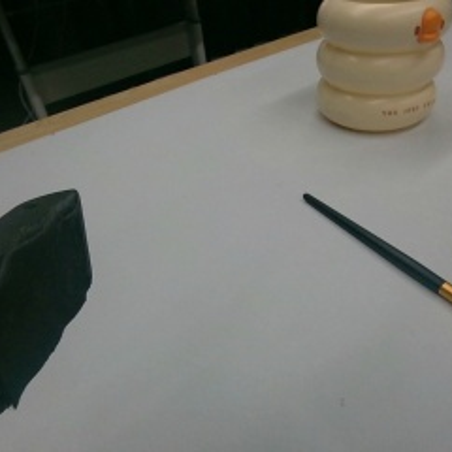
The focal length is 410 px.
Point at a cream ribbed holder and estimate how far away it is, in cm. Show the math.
Location: (381, 48)
Opposite edges: (319, 65), (441, 65)
Size in pixels = 441 − 319 = 122 px
True size ≈ 9.5 cm
Distance = focal length × true size / size in pixels = 410 × 9.5 / 122 = 31.9 cm
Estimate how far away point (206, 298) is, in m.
0.222
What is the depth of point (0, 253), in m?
0.065
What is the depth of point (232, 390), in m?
0.179
